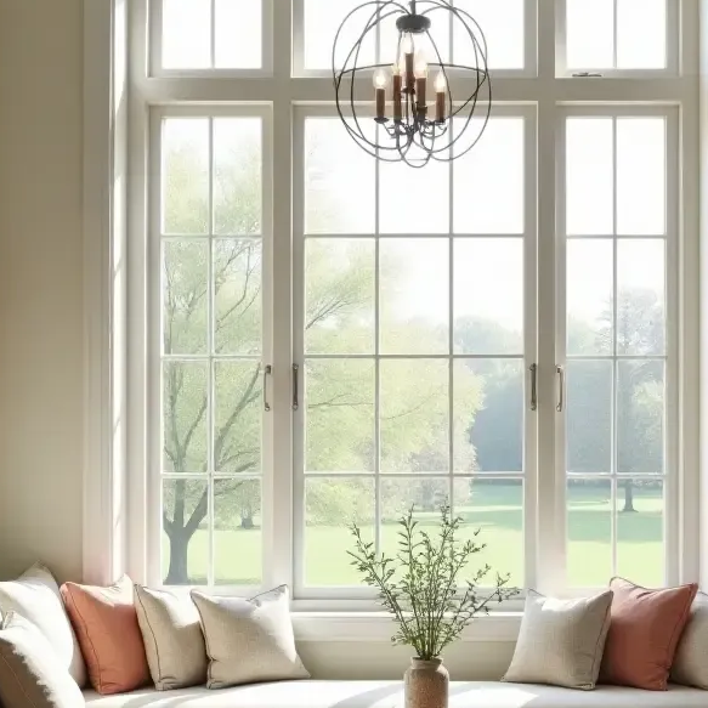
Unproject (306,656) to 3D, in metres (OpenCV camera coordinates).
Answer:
(-0.18, 1.17, 5.16)

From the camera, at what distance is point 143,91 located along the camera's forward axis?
17.9ft

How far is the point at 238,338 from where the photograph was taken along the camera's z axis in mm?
5451

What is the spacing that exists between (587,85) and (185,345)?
6.28ft

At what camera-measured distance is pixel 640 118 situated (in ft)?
17.9

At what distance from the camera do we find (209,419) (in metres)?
5.42

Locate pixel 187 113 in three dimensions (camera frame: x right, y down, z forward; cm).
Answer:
(-67, -96, 551)

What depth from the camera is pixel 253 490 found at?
540cm

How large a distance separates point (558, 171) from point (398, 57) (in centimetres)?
164

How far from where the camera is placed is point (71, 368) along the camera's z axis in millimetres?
5182

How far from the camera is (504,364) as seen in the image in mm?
5392

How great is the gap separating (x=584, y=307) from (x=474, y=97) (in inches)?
44.9

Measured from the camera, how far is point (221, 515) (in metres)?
5.40

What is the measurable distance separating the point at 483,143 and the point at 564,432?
1.22 metres

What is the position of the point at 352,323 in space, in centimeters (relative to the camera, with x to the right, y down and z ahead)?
(0, -12, 544)

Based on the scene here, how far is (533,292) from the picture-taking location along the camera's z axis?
5.38 meters

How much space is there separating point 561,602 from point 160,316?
1954mm

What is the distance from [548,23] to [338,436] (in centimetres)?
185
